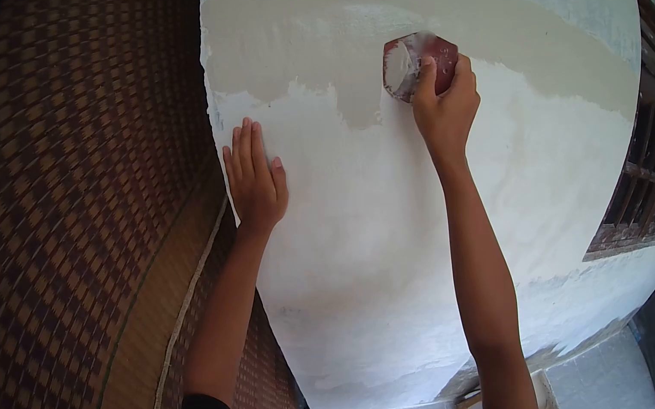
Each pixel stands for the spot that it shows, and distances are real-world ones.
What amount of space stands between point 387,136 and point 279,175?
6.56 inches

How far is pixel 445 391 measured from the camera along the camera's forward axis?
3.237ft

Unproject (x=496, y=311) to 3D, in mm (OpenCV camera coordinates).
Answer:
(204, 126, 251)

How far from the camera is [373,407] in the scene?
1082mm

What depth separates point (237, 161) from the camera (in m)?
0.367

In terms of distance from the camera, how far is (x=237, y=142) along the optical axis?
0.359 meters

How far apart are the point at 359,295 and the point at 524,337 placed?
787 millimetres

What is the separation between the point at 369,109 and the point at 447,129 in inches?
4.80

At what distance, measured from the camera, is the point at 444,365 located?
798 millimetres

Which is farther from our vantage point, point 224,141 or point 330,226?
point 330,226

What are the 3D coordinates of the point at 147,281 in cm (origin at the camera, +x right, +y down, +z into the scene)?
(-25.9, 10.4, 30.0)

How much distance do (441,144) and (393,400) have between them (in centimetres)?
132.4

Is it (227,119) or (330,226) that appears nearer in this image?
(227,119)

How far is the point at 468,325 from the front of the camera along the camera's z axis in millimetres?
282

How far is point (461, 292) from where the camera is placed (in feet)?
0.950

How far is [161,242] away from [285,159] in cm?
23.4

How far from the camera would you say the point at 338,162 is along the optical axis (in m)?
0.390

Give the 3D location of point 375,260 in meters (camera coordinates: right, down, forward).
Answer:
(0.091, 0.107, 0.489)

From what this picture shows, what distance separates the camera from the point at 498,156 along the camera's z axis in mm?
366

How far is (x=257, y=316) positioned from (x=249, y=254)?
0.545 meters
